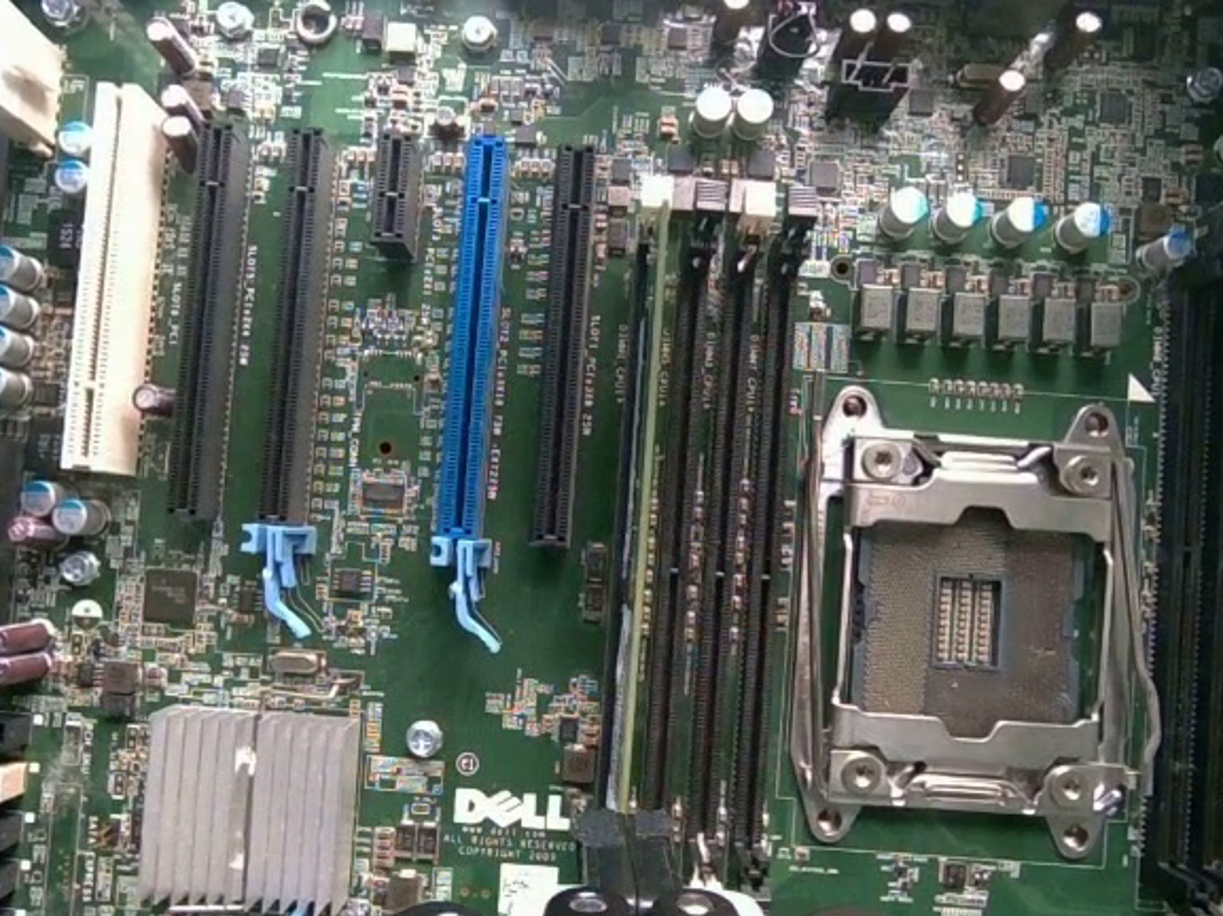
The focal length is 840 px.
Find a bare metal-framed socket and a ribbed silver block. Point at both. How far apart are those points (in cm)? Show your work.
Bare metal-framed socket: pixel (965, 605), depth ~ 18.9 cm
Ribbed silver block: pixel (249, 802), depth ~ 18.4 cm
Difference in the image plane ~ 16.7 cm
Depth difference = 18.9 - 18.4 = 0.5 cm
Total distance = sqrt(difference in the image plane**2 + depth difference**2) = sqrt(16.7**2 + 0.5**2) = 16.7 cm
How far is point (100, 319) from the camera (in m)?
0.182
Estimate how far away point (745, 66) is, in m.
0.196
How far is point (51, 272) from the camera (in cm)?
19.5
